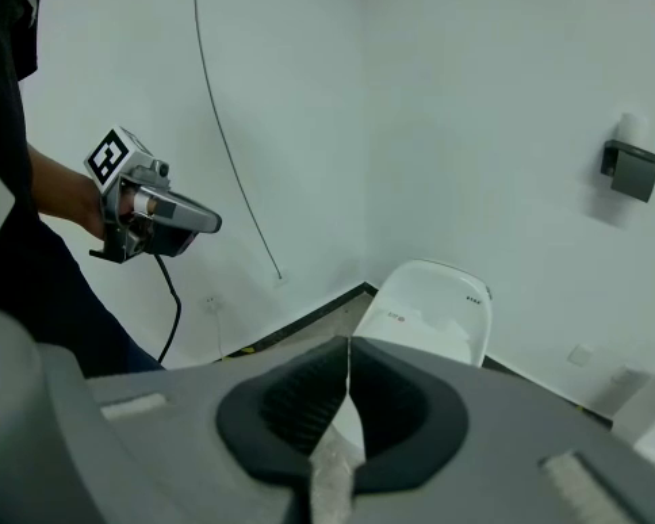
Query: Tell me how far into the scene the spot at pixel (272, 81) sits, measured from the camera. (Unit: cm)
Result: 62.7 cm.
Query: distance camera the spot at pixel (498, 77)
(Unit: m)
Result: 0.389 m.
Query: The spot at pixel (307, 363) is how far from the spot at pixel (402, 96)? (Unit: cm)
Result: 107.8 cm.
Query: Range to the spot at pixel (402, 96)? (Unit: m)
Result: 0.722 m.
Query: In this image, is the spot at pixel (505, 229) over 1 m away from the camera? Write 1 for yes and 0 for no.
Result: 0
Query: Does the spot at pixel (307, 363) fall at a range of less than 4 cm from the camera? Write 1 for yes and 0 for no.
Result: 0
